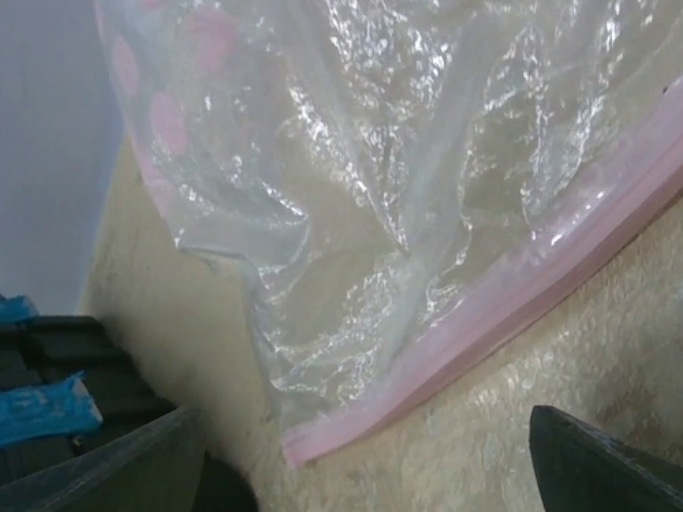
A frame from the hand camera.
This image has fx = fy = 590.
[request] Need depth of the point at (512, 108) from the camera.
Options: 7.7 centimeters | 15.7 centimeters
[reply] 15.7 centimeters
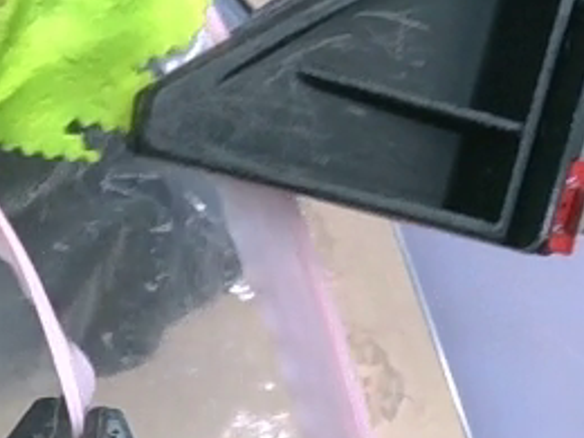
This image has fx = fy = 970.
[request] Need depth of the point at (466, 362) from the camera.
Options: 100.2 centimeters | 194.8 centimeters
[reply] 100.2 centimeters
